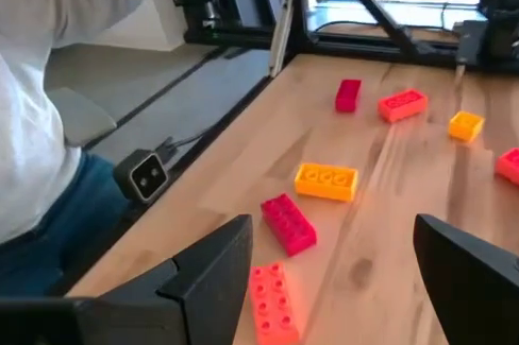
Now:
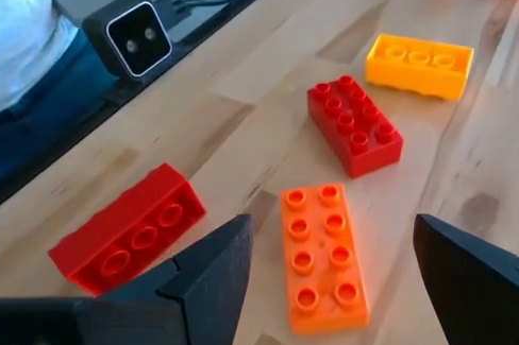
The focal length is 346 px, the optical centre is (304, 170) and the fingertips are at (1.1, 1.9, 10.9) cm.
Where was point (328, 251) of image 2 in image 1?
[276, 301]
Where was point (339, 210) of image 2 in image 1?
[281, 278]
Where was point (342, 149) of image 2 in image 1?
[283, 240]
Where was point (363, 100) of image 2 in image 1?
[293, 209]
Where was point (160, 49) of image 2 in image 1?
[160, 180]
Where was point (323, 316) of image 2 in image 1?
[275, 334]
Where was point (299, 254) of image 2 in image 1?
[261, 303]
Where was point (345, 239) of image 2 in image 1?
[284, 293]
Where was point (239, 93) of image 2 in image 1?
[216, 206]
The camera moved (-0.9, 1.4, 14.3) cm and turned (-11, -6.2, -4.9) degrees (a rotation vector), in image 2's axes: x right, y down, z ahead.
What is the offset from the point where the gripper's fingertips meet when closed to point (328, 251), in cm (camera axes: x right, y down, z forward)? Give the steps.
Match in image 1: (276, 301)
Lens distortion: small
With the camera's turn undone = (276, 301) rotated by (11, 6.2, 4.9) degrees = (306, 228)
Shift in y = 228 - 251 = -23 px
Pixels from centre = 228 - 170 = 58 px
Depth = (focal length * move down - pixels from centre * move ahead) / shift = (346 * 1.4 - 58 * 14.3) / (-23) = (484.4 - 829.4) / (-23) = -345 / (-23) = 15.0 cm
Right of the camera = (x - centre x) * depth / focal length = (328 - 304) * 15.0 / 346 = 1.0 cm
Down from the camera = (y - centre y) * depth / focal length = (251 - 170) * 15.0 / 346 = 3.5 cm
Offset = (right, down, depth) - fingertips = (1.0, 3.5, 15.0) - (1.1, 1.9, 10.9) = (-0.1, 1.6, 4.1) cm
Between the fingers? no
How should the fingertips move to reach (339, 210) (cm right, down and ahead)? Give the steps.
Match in image 1: (281, 278)
Lens distortion: small
With the camera's turn undone = (281, 278) rotated by (11, 6.2, 4.9) degrees = (313, 208)
Shift in x = 313 - 339 = -26 px
Pixels from centre = 313 - 304 = 9 px
Depth = (focal length * move right - pixels from centre * move ahead) / shift = (346 * (-0.9) - 9 * 14.3) / (-26) = (-311.4 - 128.7) / (-26) = -440.1 / (-26) = 16.9 cm
Right of the camera = (x - centre x) * depth / focal length = (339 - 304) * 16.9 / 346 = 1.7 cm
Down from the camera = (y - centre y) * depth / focal length = (210 - 170) * 16.9 / 346 = 2.0 cm
Offset = (right, down, depth) - fingertips = (1.7, 2.0, 16.9) - (1.1, 1.9, 10.9) = (0.6, 0.1, 6.0) cm
Between the fingers? no
